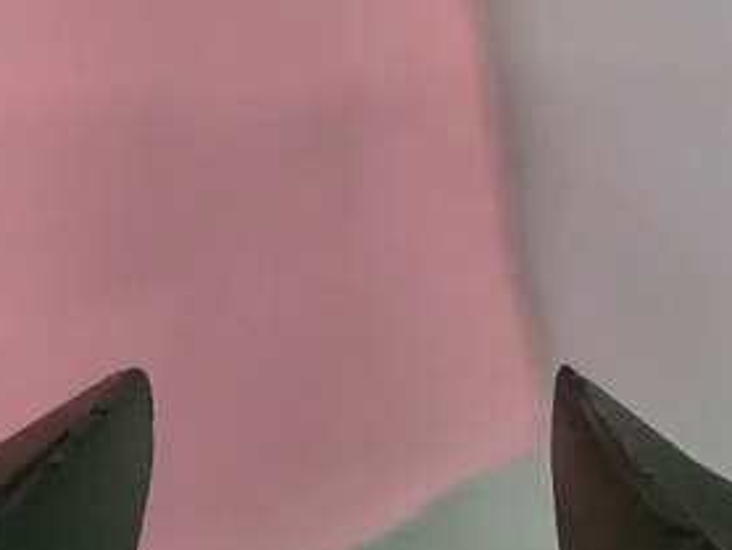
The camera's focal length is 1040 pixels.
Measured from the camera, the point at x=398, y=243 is 30 cm away.
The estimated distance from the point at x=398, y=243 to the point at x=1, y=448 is 19 cm.
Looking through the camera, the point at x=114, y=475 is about 13 cm away.
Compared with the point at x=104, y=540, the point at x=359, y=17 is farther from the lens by 16 cm.
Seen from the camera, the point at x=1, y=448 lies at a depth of 11 cm.
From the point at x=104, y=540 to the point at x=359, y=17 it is 19 cm.
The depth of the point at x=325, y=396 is 28 cm.
